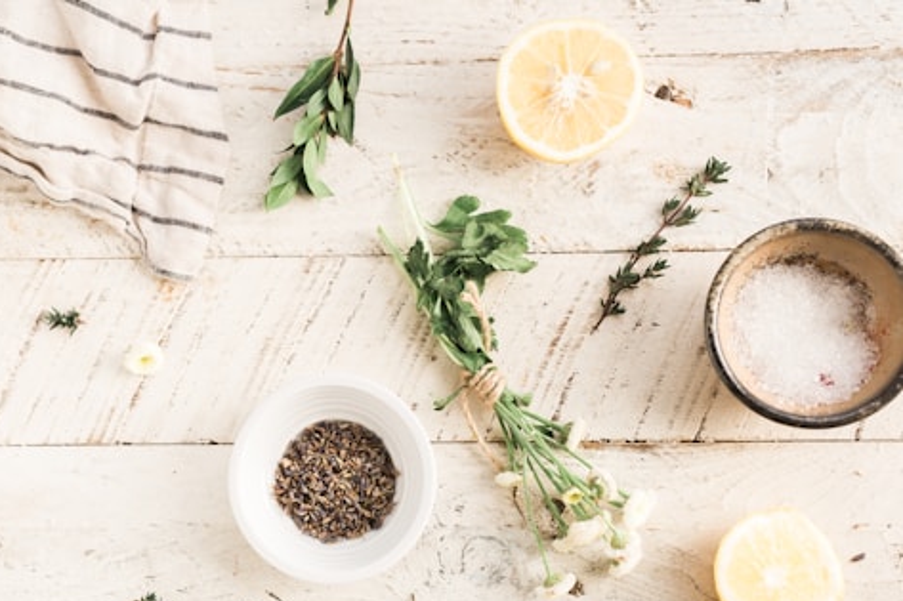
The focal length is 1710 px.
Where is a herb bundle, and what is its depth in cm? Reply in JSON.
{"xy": [482, 382], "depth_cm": 73.2}
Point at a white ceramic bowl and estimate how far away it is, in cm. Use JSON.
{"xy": [272, 449], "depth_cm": 74.7}
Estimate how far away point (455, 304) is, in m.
0.738
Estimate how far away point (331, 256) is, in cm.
76.3
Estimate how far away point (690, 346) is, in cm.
75.8
